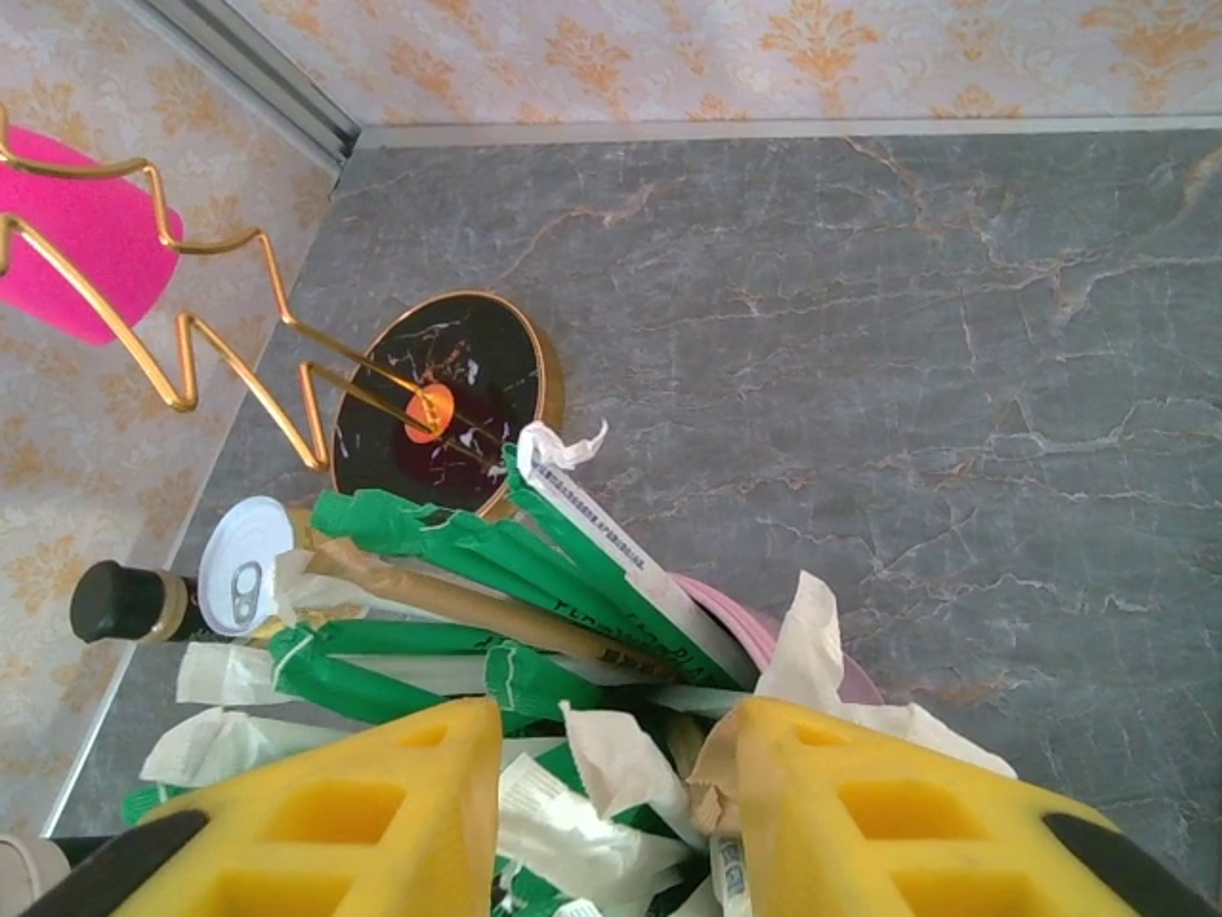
**Question:** the small bottle seen at (121, 602), width
No need to be exact.
**Answer:** around 4 centimetres

**Question:** So how far away from us is the small bottle seen at (121, 602) in this picture? No need to be exact.
**Answer:** around 37 centimetres

